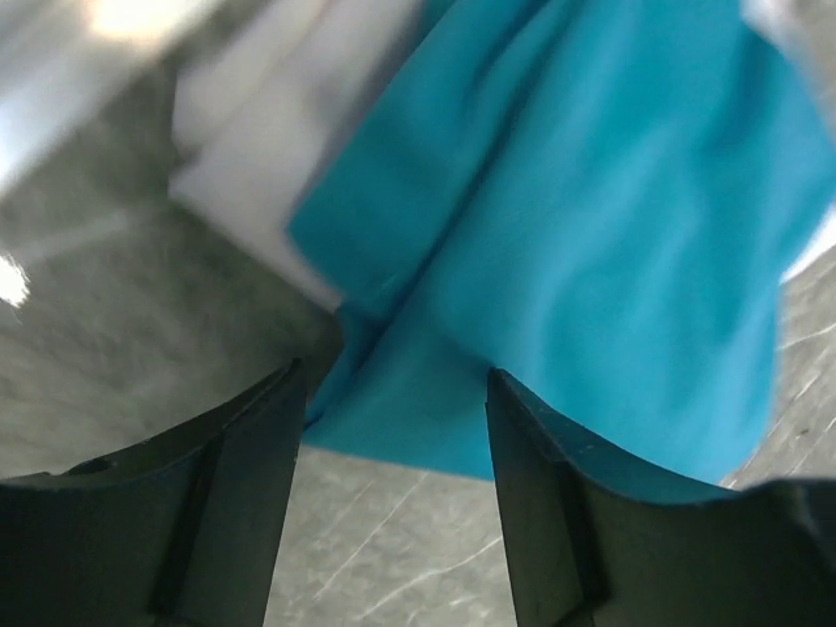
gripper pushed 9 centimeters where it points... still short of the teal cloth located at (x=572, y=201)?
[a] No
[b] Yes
[a]

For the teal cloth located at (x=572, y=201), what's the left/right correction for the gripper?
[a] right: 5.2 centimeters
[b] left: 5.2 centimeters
[a]

